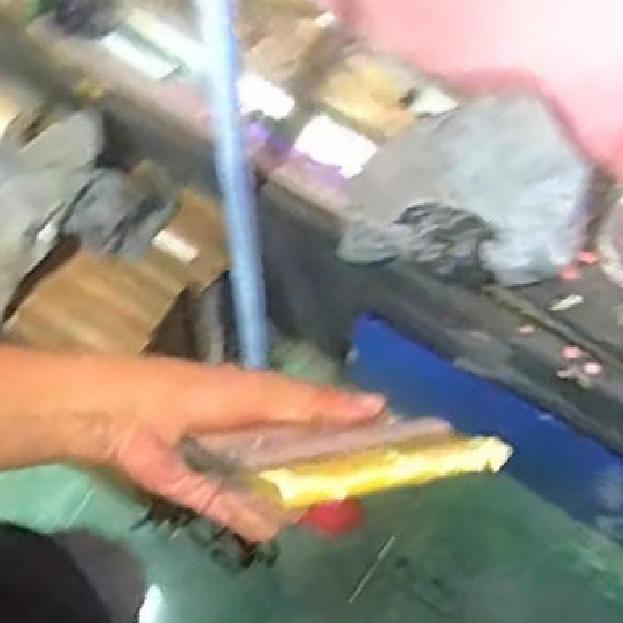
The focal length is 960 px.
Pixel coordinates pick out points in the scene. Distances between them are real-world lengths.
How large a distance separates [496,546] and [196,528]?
0.447 meters

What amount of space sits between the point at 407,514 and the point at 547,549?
211mm

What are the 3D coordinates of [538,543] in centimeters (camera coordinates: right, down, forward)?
(33.3, 34.1, 140.1)

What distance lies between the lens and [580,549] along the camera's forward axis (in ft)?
4.541

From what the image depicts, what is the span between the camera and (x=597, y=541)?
137.7cm

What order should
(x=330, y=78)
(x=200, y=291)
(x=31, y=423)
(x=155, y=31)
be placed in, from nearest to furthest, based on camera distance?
(x=31, y=423), (x=330, y=78), (x=155, y=31), (x=200, y=291)

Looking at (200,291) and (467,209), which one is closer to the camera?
(467,209)

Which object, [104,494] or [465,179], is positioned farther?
[104,494]

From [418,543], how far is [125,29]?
0.895 metres

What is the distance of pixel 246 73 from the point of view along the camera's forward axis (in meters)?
0.771

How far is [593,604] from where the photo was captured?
4.518 ft

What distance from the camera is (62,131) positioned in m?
0.926

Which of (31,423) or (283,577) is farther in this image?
(283,577)

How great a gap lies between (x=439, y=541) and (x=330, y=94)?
2.796 ft

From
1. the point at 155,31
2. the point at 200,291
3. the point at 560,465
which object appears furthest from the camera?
the point at 560,465

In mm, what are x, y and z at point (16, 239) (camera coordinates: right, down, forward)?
(-282, -69, 929)

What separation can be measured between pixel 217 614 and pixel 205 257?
65.9cm

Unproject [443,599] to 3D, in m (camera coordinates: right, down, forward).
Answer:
(0.196, 0.430, 1.422)

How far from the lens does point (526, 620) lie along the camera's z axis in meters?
1.399

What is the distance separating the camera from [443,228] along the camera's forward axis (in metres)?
0.698

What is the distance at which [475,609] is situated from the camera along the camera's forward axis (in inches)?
55.62

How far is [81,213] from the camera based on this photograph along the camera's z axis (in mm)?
943

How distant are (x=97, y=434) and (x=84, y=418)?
11mm
